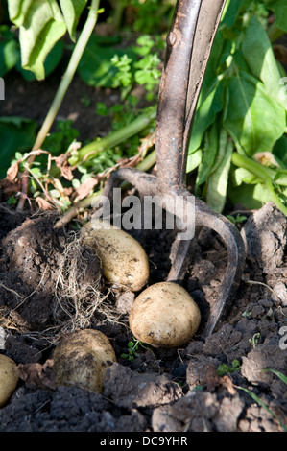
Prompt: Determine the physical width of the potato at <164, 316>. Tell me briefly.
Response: Looks like 2.7 in.

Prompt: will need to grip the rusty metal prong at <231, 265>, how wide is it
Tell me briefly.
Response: About 0.7 in, judging by the image.

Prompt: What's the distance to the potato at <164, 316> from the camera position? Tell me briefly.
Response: About 26.9 in from the camera.

